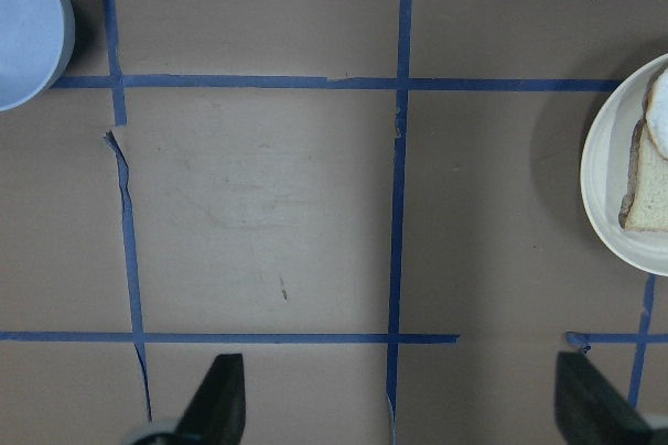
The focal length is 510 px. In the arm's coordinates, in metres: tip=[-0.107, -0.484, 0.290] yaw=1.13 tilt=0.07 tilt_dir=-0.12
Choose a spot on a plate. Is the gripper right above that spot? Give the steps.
Plate: at (657, 252)
Where the gripper would land: (364, 188)
Error right in the picture ≈ 0.262 m
Error up in the picture ≈ -0.065 m
Picture right, in the arm's axes = (cos(yaw), sin(yaw)) = (cos(1.13), sin(1.13)) = (0.427, 0.904)
Picture up, in the arm's axes = (-sin(yaw), cos(yaw)) = (-0.904, 0.427)
Move = error right × picture right + error up × picture up = 0.262 × (0.427, 0.904) + (-0.065) × (-0.904, 0.427) = (0.171, 0.209) m
New position = tip + move = (-0.107, -0.484) + (0.171, 0.209) = (0.064, -0.275) m
Distance to move = √(0.171² + 0.209²) = 0.270 m
Lined up (within 0.02 m)? 0.270 ≥ 0.02, so no
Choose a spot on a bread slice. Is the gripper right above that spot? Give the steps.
Bread slice: at (665, 199)
Where the gripper would land: (364, 188)
Error right in the picture ≈ 0.259 m
Error up in the picture ≈ -0.014 m
Picture right, in the arm's axes = (cos(yaw), sin(yaw)) = (cos(1.13), sin(1.13)) = (0.427, 0.904)
Picture up, in the arm's axes = (-sin(yaw), cos(yaw)) = (-0.904, 0.427)
Move = error right × picture right + error up × picture up = 0.259 × (0.427, 0.904) + (-0.014) × (-0.904, 0.427) = (0.123, 0.228) m
New position = tip + move = (-0.107, -0.484) + (0.123, 0.228) = (0.016, -0.256) m
Distance to move = √(0.123² + 0.228²) = 0.259 m
Lined up (within 0.02 m)? 0.259 ≥ 0.02, so no
